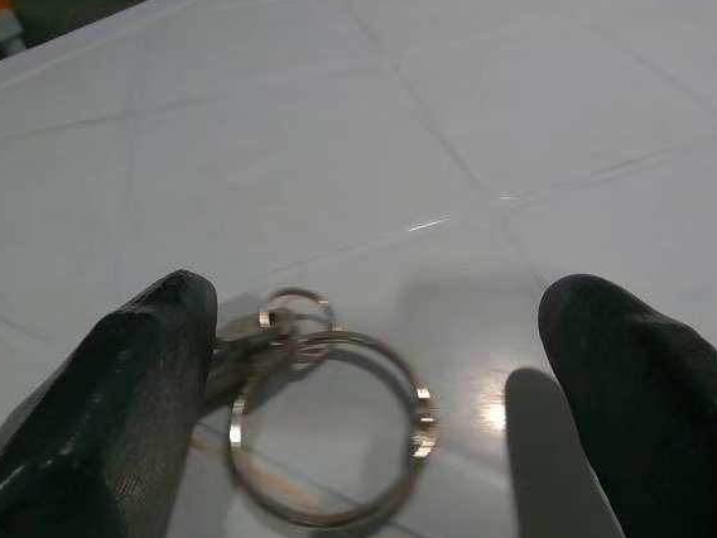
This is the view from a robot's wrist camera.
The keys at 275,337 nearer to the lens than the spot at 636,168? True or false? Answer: True.
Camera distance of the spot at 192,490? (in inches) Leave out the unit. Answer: 3.8
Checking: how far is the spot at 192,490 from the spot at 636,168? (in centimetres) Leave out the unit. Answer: 16.1
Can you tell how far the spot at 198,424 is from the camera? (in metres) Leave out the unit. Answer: 0.106
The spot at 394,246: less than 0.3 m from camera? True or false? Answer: True.
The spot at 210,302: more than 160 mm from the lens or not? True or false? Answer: False.
